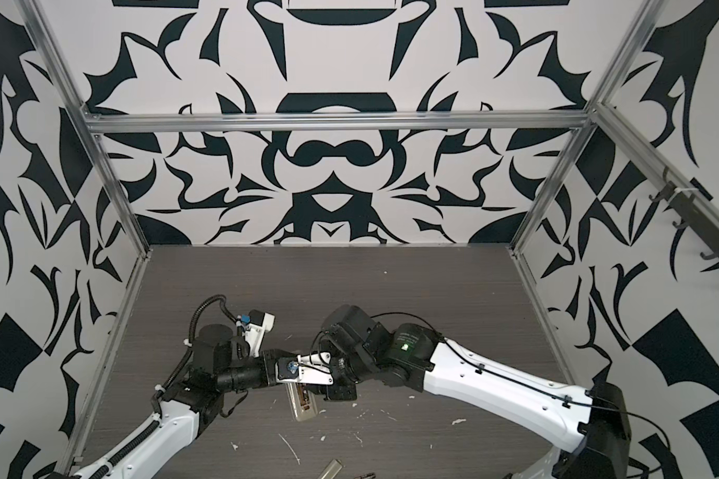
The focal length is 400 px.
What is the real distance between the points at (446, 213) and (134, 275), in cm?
97.3
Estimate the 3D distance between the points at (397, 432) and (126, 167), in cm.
95.2
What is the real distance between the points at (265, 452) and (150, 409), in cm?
35.6
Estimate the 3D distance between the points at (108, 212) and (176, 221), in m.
0.184
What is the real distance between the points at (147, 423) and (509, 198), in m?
1.089
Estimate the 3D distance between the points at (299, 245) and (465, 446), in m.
0.721
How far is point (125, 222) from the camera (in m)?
1.165
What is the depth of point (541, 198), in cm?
111.9
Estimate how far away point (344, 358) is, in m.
0.622
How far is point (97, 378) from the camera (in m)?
1.002
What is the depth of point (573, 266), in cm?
102.1
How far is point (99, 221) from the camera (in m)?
1.047
